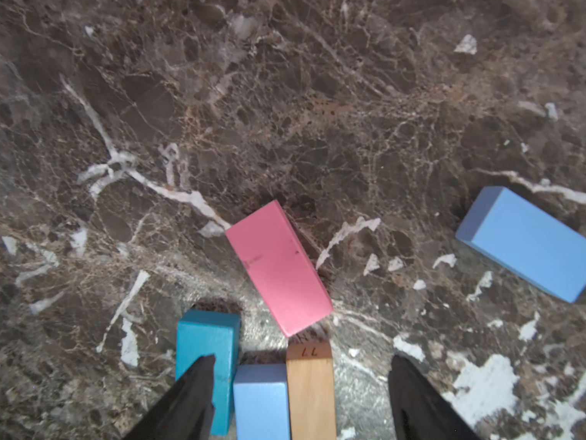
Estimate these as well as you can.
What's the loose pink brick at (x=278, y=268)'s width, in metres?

Best guess: 0.030 m.

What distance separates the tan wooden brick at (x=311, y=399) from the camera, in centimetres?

13.6 cm, roughly.

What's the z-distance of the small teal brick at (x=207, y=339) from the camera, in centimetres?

About 13.4 cm from the camera.

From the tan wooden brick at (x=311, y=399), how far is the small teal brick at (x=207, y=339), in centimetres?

Around 6.2 cm, point to point.

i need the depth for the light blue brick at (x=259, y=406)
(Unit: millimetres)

I'd estimate 138 mm.

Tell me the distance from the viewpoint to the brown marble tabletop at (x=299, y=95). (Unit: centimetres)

Its depth is about 13.2 cm.

